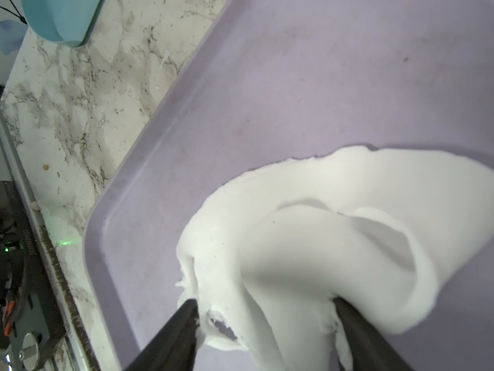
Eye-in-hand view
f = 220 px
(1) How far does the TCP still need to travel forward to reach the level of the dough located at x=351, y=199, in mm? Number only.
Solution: 23
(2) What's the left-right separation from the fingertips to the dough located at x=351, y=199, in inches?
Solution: right 1.6
